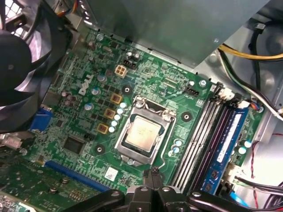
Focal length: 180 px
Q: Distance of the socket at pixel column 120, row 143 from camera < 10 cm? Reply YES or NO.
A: NO.
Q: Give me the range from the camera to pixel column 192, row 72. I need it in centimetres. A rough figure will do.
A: Around 21 cm.
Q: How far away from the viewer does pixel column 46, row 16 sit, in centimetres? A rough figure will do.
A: It's about 12 cm away.
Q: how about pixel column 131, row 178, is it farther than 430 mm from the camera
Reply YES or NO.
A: NO.
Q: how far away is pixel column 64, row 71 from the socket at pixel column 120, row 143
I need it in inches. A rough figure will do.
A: That's roughly 4 in.
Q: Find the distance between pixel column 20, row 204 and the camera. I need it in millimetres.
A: Maybe 125 mm.
